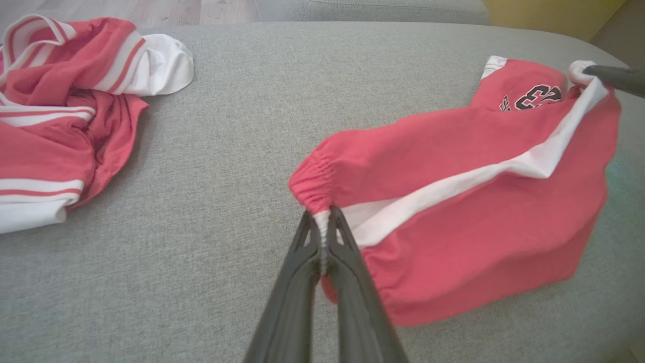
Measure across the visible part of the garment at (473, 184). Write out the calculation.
Physical size ≈ 12.9 cm
Edges: (437, 111), (526, 290)
Apparent size = sqrt((526 - 437)^2 + (290 - 111)^2) = 200 px
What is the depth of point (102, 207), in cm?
16.1
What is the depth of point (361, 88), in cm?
25.4
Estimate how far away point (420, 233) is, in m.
0.124
